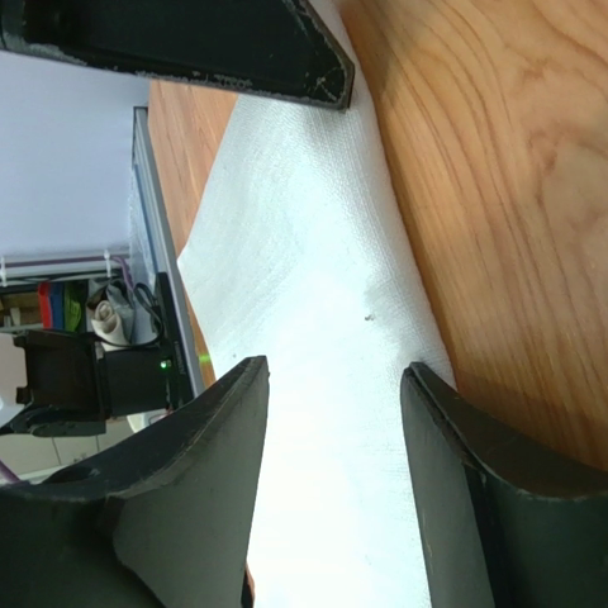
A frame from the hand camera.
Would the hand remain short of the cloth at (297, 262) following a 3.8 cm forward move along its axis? yes
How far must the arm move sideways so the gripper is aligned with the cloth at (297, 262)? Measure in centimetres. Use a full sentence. Laterally, the cloth at (297, 262) lies away from the gripper tips by 1.7 cm to the left.
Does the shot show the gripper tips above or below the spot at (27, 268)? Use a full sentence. The gripper tips appear below the spot at (27, 268) in the shot.
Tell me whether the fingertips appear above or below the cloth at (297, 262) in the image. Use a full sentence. The fingertips appear below the cloth at (297, 262) in the image.
